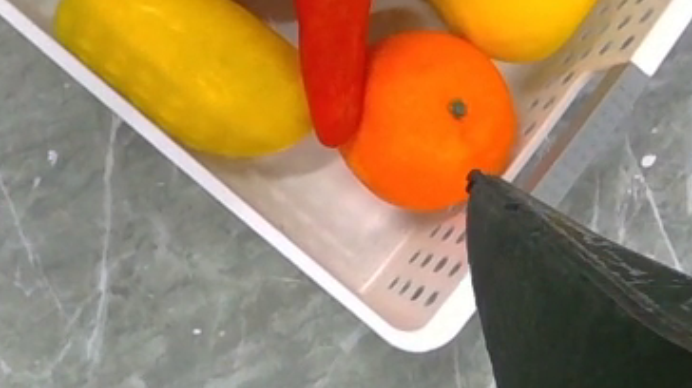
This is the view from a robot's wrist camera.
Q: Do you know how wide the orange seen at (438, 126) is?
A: Looks like 62 mm.
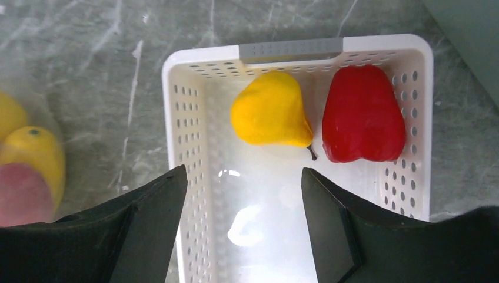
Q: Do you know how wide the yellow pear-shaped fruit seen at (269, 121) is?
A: Looks like 67 mm.
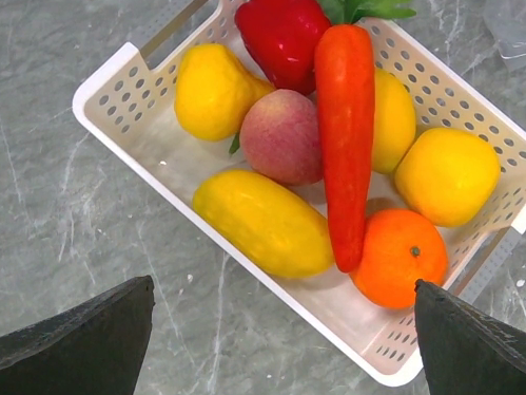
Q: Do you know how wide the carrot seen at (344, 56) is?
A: Looks like 35 mm.
